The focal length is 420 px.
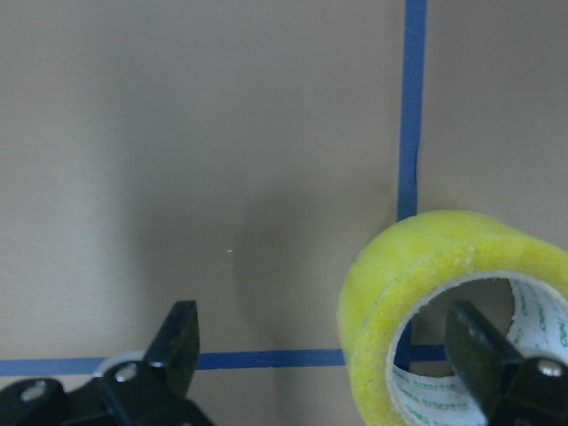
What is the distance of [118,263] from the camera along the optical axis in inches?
8.53

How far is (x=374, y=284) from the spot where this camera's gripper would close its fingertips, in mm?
33

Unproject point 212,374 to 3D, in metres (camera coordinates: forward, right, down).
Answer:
(0.230, -0.044, 0.091)

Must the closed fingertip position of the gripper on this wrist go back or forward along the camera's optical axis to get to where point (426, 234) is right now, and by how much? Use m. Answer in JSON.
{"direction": "forward", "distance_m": 0.026}

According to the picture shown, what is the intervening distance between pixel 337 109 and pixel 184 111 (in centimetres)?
7.4

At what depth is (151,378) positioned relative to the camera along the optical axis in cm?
9.9

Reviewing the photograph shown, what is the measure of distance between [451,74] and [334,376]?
169 millimetres

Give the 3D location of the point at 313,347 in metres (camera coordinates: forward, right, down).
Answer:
(0.227, 0.012, 0.074)

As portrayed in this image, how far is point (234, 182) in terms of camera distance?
0.208 metres

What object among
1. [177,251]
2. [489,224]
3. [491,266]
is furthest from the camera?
[177,251]

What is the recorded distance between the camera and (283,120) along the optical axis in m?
0.202

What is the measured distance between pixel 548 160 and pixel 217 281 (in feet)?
0.585

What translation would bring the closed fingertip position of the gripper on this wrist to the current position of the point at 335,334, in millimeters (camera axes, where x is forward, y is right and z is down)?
(66, 13, 28)

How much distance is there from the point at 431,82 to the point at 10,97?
0.203 m

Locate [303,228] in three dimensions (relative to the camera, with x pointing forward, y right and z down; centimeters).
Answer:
(21.3, 0.6, 0.9)

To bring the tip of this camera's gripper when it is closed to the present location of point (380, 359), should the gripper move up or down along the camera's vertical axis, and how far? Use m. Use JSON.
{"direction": "down", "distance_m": 0.023}

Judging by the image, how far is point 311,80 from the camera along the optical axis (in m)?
0.198

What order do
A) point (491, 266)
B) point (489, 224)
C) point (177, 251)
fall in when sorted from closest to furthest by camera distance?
point (491, 266) → point (489, 224) → point (177, 251)

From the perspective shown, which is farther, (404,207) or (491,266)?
(404,207)

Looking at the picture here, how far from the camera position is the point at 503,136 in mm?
204

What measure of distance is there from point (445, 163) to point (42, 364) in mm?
241

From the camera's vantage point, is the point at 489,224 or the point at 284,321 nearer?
the point at 489,224

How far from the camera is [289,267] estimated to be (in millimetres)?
217

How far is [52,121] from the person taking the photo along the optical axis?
0.202 metres

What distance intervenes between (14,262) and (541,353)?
0.261 metres

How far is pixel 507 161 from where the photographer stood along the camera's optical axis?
20.6cm

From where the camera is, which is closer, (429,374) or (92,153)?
(92,153)
